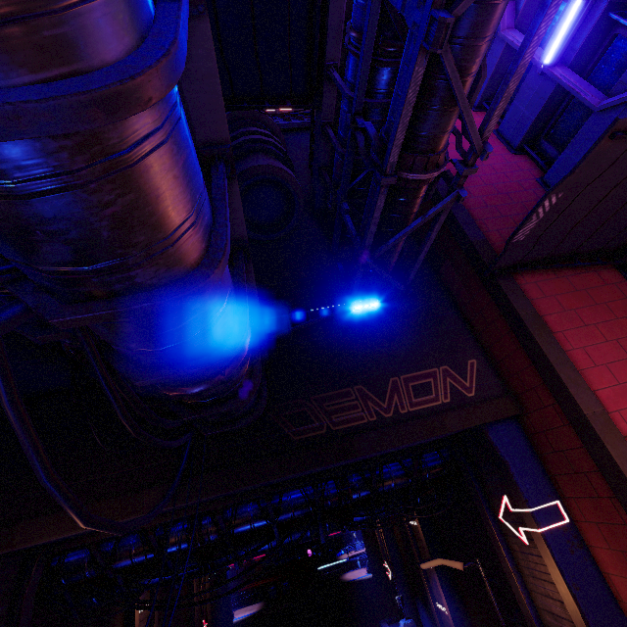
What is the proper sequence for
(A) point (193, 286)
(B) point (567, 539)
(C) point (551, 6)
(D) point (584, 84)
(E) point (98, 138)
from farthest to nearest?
(D) point (584, 84)
(B) point (567, 539)
(C) point (551, 6)
(A) point (193, 286)
(E) point (98, 138)

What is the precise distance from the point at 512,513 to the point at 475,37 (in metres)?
10.9

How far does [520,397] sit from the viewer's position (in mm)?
8539

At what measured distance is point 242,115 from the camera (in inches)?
512

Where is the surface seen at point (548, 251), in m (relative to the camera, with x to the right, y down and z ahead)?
(6.17, -1.64, 8.24)

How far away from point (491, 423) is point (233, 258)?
8.25 metres

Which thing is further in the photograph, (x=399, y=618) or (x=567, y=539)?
(x=399, y=618)

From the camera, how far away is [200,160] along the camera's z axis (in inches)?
142

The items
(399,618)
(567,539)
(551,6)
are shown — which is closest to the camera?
(551,6)

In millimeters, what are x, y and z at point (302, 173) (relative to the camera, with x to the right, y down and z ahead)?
(-535, -6624, 14875)

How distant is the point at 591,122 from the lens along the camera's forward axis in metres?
9.09

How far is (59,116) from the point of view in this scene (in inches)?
53.9

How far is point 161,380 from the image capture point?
3873 mm

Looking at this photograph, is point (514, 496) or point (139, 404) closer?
point (139, 404)

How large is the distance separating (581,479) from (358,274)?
7288mm

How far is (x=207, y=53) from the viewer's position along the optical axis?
110 inches

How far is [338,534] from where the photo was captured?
1901 inches

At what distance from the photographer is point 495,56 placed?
1180 centimetres

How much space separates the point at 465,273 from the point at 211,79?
354 inches

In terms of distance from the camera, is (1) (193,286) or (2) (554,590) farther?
(2) (554,590)

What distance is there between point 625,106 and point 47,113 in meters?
12.5

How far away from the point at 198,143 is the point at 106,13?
6.70 ft

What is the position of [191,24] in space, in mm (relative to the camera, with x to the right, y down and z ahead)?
(-1018, -2417, 2617)
